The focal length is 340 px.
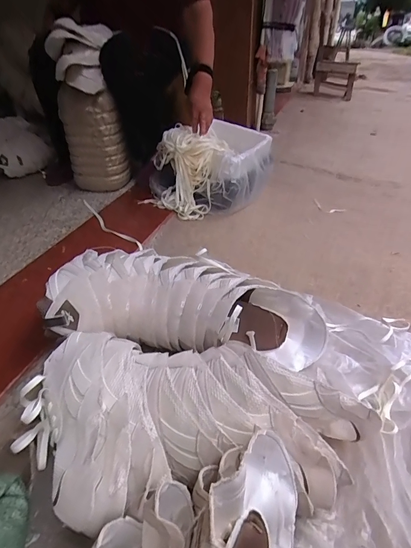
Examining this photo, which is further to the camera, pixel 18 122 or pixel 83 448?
pixel 18 122

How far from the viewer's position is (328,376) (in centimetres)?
60.8

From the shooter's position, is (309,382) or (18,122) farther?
(18,122)

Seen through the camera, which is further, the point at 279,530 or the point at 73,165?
the point at 73,165

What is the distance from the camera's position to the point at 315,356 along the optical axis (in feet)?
2.108

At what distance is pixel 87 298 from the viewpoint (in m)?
0.524

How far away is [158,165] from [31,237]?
1.386ft

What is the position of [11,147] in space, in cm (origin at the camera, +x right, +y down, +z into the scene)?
(-68.2, -44.3, 120.4)

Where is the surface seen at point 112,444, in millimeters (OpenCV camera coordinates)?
(-106, 195, 392)

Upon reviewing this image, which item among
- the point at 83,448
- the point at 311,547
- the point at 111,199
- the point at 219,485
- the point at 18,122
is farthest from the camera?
the point at 18,122

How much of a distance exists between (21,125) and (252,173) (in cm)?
93.8

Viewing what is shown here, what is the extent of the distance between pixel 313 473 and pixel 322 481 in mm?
15

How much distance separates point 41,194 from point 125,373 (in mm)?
904

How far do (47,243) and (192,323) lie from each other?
520mm

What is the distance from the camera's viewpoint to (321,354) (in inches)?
25.17

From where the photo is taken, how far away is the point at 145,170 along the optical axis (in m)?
1.309

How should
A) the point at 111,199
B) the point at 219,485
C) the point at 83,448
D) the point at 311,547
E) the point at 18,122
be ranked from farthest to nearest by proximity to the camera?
1. the point at 18,122
2. the point at 111,199
3. the point at 311,547
4. the point at 83,448
5. the point at 219,485

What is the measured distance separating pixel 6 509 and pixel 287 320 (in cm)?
48.2

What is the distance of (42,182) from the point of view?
47.35 inches

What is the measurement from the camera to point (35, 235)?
90.3cm

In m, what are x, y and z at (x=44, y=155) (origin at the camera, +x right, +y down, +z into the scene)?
(-0.588, -0.434, 1.252)

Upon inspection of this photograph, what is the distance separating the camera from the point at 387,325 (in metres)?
0.698

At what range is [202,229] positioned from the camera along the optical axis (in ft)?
3.184
